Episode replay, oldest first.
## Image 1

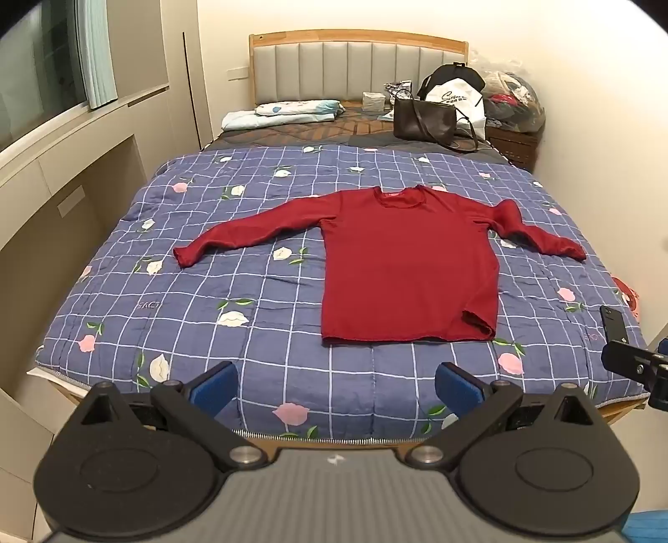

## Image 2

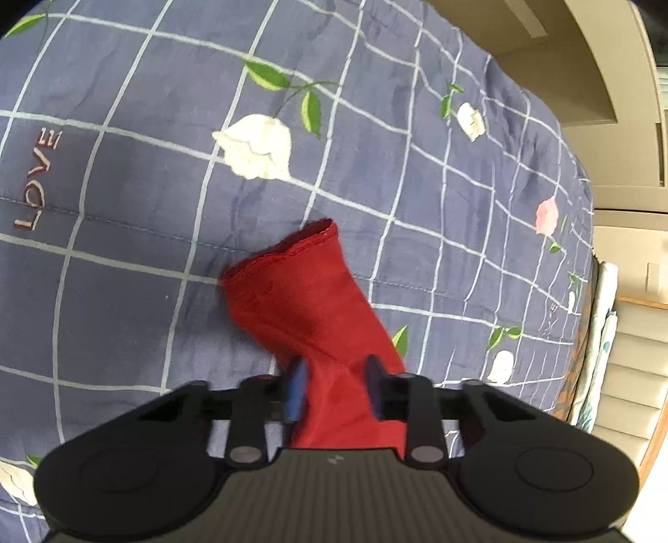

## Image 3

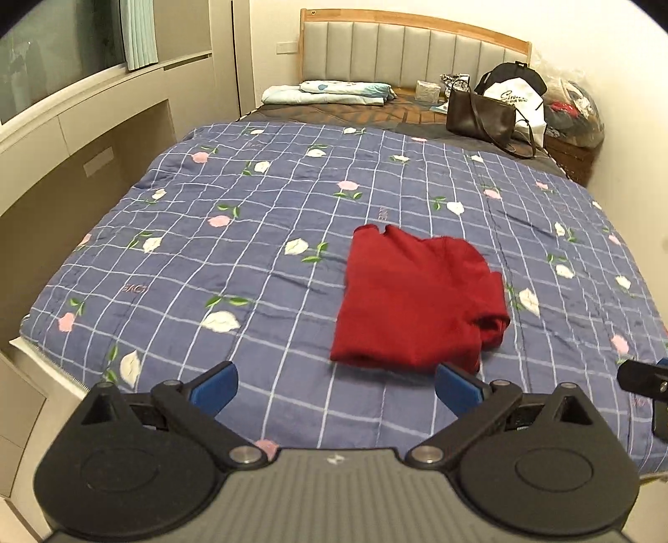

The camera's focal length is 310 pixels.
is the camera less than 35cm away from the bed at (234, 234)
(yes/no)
no

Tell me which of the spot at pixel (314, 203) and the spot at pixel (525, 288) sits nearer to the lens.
the spot at pixel (525, 288)

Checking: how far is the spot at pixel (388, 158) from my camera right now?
approx. 82.5cm

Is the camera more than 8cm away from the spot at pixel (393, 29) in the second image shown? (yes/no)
yes

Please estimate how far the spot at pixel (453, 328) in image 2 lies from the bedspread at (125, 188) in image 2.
approx. 29.9cm

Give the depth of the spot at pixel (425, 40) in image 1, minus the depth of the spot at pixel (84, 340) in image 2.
142.5cm

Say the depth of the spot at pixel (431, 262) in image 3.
approx. 49.8cm

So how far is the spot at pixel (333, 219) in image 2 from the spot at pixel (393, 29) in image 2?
approx. 19.4cm

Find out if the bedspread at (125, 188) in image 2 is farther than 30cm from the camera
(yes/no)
no

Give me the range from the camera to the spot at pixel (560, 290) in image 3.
approx. 53.1cm

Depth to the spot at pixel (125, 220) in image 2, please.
approx. 13.2cm

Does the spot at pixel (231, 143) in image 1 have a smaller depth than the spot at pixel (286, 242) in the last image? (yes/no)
no

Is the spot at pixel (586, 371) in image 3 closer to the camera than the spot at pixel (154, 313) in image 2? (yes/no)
no

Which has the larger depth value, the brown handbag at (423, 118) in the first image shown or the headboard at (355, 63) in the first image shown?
the headboard

